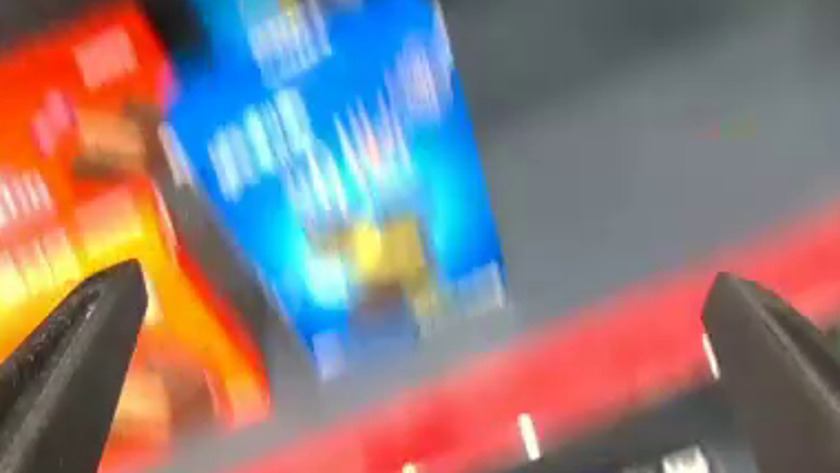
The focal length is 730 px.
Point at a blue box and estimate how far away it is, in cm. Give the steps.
Location: (319, 118)
Endpoints: (227, 227), (469, 123)
Size in the image = sqrt((469 - 227)**2 + (227 - 123)**2) = 263 px
Physical size ~ 8.8 cm
Distance = focal length * physical size / size in the image = 730 * 8.8 / 263 = 24.4 cm
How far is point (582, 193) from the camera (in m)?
0.346
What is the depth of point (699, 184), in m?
0.330
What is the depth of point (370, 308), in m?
0.294
